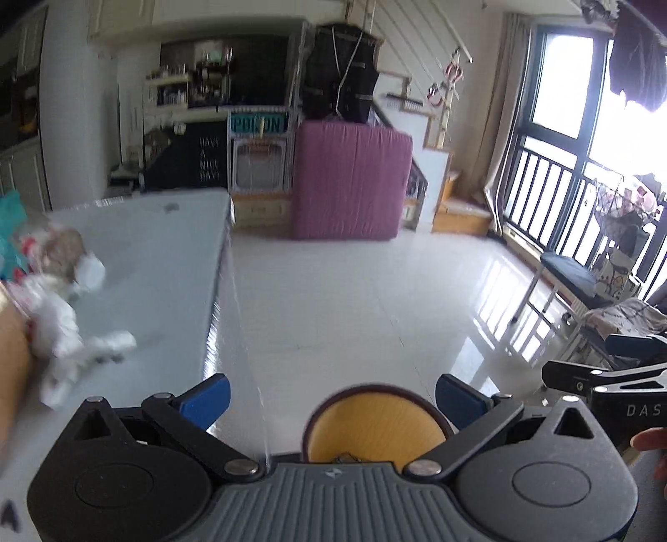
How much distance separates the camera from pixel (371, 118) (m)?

about 1.8m

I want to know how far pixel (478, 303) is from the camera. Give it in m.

about 1.7m

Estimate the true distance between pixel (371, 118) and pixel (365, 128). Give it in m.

about 0.2m

